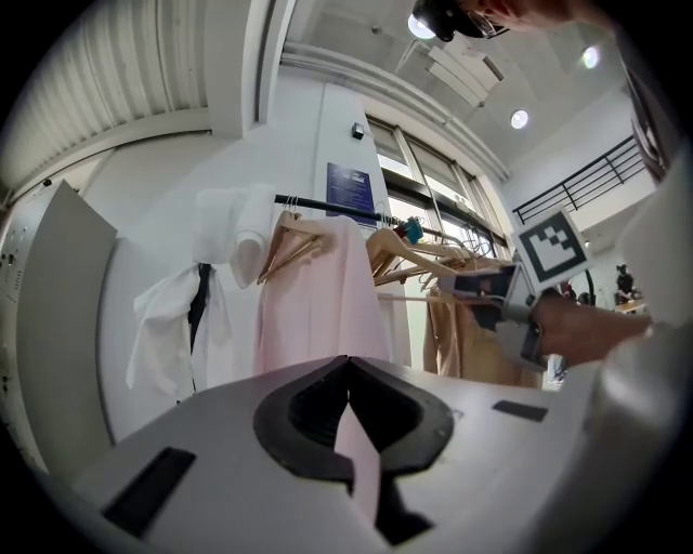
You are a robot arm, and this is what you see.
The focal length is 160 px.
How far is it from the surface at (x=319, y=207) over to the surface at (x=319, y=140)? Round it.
About 0.97 m
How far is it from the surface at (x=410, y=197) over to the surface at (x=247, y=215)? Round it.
About 1.71 m
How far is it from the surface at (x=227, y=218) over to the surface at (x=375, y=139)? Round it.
About 2.63 m
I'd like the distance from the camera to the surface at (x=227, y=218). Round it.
About 0.31 m
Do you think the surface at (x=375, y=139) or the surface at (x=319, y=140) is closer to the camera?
The surface at (x=319, y=140)
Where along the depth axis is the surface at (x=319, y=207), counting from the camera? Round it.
About 0.47 m
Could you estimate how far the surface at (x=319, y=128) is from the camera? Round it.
About 1.06 m
